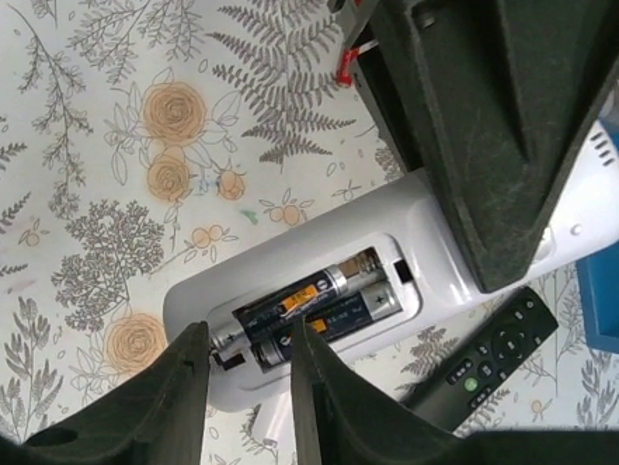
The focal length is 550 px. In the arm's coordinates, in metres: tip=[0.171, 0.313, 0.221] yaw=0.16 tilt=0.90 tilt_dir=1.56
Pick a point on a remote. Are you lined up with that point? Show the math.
Remote: at (517, 328)
Going straight down, the gripper lands at: (243, 330)
Offset right in the image ≈ 0.227 m
Offset up in the image ≈ -0.022 m
Image right, in the arm's axes = (cos(yaw), sin(yaw)) = (cos(0.16), sin(0.16)) = (0.987, 0.159)
Image up, in the arm's axes = (-sin(yaw), cos(yaw)) = (-0.159, 0.987)
Move = offset right × image right + offset up × image up = 0.227 × (0.987, 0.159) + (-0.022) × (-0.159, 0.987) = (0.228, 0.014) m
Goal = tip + move = (0.171, 0.313) + (0.228, 0.014) = (0.399, 0.327) m
Length of the move = √(0.228² + 0.014²) = 0.228 m
Lined up (within 0.02 m)? 0.228 ≥ 0.02, so no
